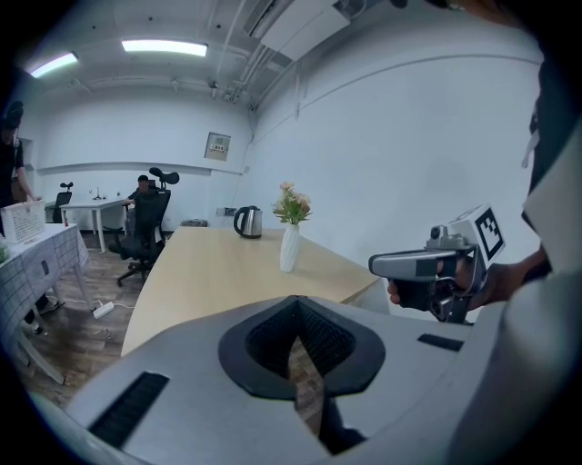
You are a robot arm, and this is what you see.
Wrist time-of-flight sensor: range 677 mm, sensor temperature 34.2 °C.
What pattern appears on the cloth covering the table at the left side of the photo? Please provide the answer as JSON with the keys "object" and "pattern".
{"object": "tablecloth", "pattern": "grid of dark lines on a light background"}
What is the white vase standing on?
The white vase is standing on the light wooden tabletop.
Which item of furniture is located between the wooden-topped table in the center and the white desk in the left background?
The item is a black office chair.
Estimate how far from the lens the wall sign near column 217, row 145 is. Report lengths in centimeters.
approx. 226.2 cm
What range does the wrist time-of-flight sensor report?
The wrist time-of-flight sensor reports a range of 677 mm.
